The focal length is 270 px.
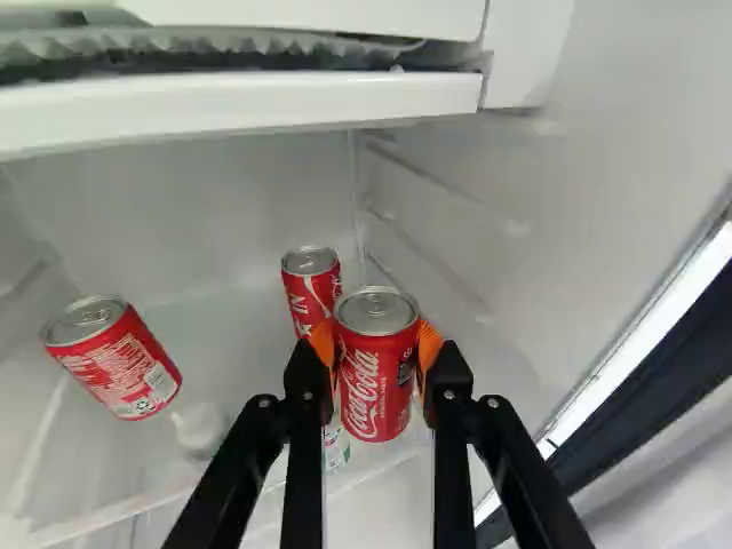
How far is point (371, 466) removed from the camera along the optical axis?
14.69 inches

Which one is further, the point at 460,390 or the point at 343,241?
the point at 343,241

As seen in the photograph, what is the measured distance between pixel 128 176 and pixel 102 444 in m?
0.299

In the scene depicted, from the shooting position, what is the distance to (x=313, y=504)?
0.085 meters

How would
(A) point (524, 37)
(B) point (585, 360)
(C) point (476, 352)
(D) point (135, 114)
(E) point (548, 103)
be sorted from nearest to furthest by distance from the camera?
(D) point (135, 114)
(A) point (524, 37)
(E) point (548, 103)
(B) point (585, 360)
(C) point (476, 352)

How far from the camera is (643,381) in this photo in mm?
153

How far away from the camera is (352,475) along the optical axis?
36.3 cm

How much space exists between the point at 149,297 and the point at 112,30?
15.59 inches

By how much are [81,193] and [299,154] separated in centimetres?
24.3

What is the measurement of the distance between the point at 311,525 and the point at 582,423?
20.6 centimetres

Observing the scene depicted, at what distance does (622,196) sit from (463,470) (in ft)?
0.478

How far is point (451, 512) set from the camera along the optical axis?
3.25 inches

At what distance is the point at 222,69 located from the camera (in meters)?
0.091

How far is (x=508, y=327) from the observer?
0.732 ft

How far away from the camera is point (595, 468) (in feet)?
0.622

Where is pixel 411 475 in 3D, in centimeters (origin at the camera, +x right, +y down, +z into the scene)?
(6.3, 36.8, 53.0)

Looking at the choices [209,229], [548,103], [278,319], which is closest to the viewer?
[548,103]

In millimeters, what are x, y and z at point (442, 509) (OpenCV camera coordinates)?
(20, 69, 84)

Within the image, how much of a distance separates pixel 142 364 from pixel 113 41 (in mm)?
229

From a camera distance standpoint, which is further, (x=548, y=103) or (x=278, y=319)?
(x=278, y=319)

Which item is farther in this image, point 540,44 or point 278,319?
point 278,319

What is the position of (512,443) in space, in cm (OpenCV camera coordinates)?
(5.2, 6.0, 10.4)

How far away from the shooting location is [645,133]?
11.7 cm
